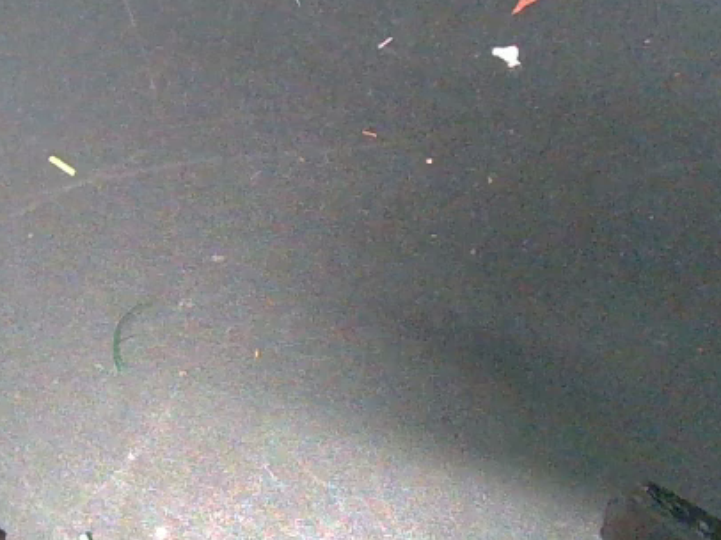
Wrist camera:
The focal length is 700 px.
From the look of it, the mat at <432, 206> is 167 mm from the camera.
In this image, the depth of the spot at <521, 82> is roughly 165 mm.
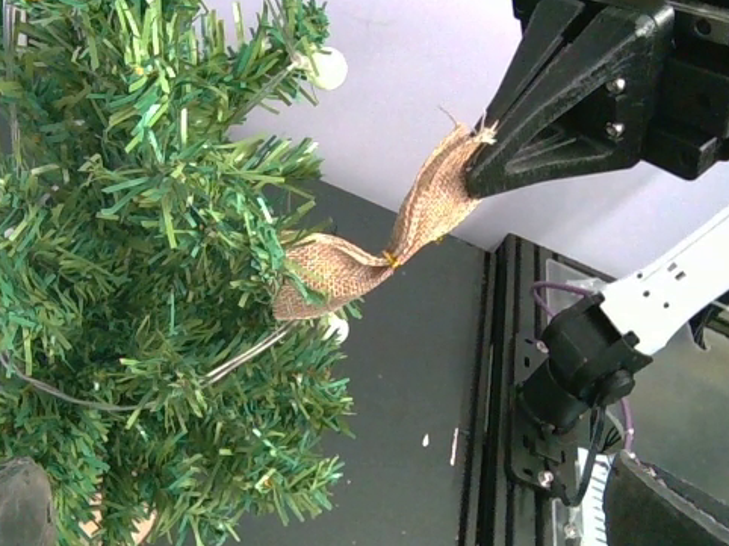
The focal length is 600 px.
From the look of it, the spot at <472, 472> is 563 mm from the camera.
In this image, the depth of the spot at <319, 325> is roughly 265 mm.
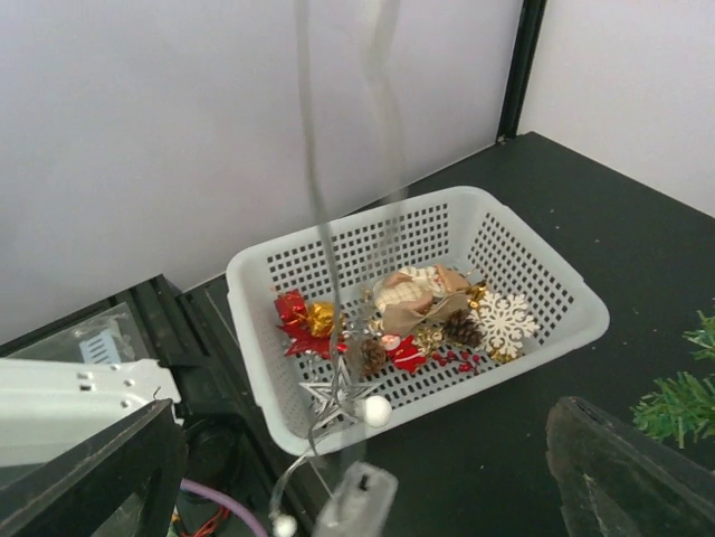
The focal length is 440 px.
From the look of it, the silver star at <335, 397> is 475 mm from the camera.
In this image, the depth of the snowflake at <504, 322> is roughly 522 mm.
